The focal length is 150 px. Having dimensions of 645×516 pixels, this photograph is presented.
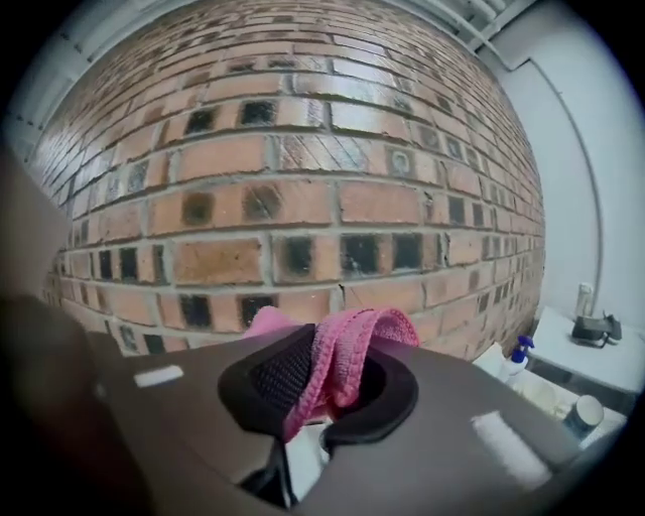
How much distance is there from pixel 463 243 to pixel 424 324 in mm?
144

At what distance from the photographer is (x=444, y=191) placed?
18.3 centimetres

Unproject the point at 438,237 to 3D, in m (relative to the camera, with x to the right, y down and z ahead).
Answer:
(0.165, -0.025, 0.185)

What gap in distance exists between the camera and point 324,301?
0.163 m

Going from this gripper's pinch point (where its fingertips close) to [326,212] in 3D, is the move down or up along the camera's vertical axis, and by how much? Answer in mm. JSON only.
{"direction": "up", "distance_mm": 98}

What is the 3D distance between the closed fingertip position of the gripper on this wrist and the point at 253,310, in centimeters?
8.1

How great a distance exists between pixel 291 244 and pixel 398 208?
5.27 inches

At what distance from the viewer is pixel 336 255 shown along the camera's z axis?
0.531 ft

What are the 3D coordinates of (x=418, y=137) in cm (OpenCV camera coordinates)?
(14.3, -17.4, 17.1)

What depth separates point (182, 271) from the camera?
13.4 cm

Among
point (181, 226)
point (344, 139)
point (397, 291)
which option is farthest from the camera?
point (397, 291)

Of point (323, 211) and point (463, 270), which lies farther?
point (463, 270)

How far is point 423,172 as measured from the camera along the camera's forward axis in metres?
0.175

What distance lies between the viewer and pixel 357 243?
16.5 centimetres

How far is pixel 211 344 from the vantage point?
14.3cm

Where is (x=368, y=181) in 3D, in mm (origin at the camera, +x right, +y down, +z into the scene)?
(53, -84, 162)

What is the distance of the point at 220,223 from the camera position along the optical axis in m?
0.139

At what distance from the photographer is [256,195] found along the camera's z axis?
0.472 ft

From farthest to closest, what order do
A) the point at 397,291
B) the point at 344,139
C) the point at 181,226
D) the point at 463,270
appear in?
the point at 463,270
the point at 397,291
the point at 344,139
the point at 181,226

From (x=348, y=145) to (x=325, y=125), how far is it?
0.038 m

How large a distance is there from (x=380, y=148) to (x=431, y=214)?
0.112 m

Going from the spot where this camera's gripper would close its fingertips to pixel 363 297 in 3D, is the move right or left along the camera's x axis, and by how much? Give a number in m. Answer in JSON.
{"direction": "right", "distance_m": 0.054}

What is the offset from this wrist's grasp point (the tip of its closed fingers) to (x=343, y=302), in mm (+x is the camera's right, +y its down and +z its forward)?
(30, 2, 60)

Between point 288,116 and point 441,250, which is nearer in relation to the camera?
point 288,116

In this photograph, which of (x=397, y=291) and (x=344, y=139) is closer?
(x=344, y=139)

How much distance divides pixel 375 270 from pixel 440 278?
11.7 centimetres

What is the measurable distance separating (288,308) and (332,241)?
0.086 meters
